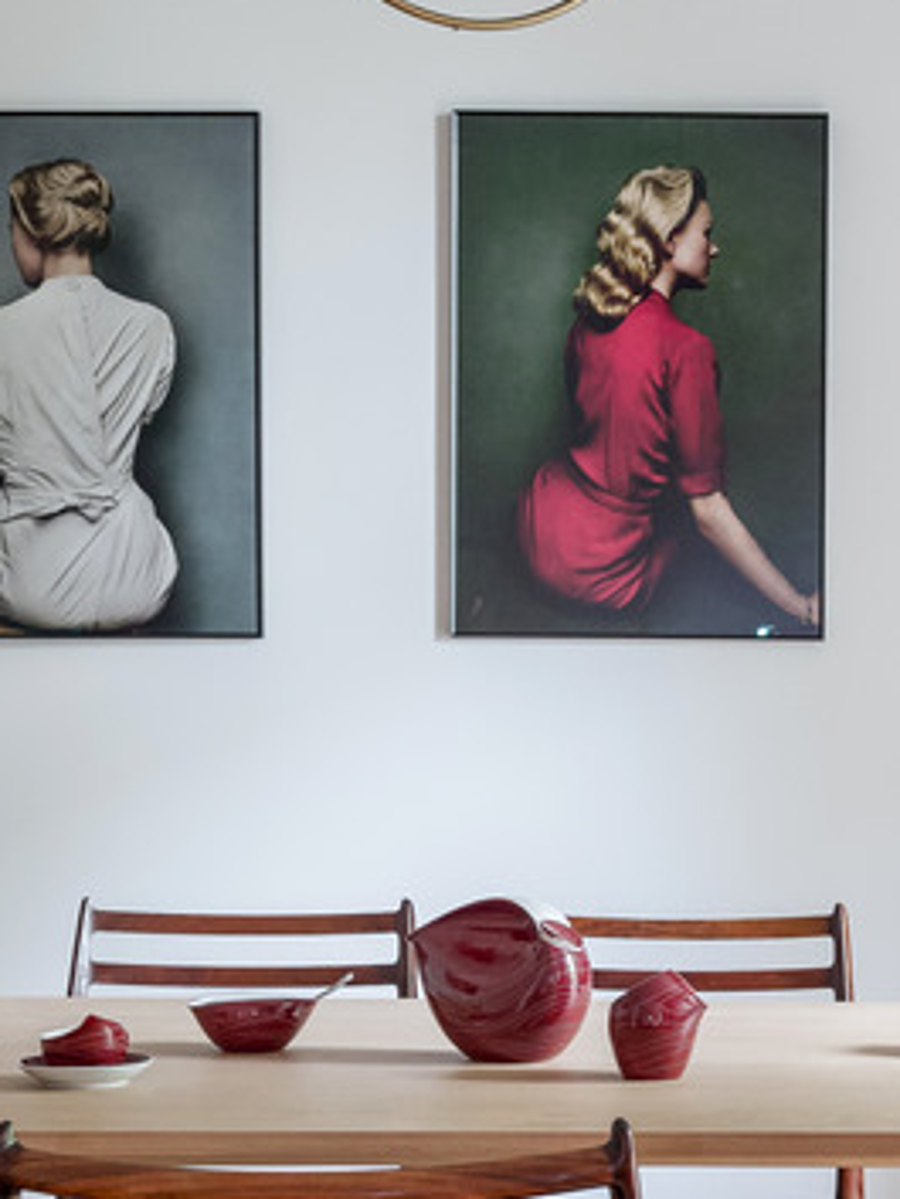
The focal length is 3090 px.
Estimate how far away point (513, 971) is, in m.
2.801
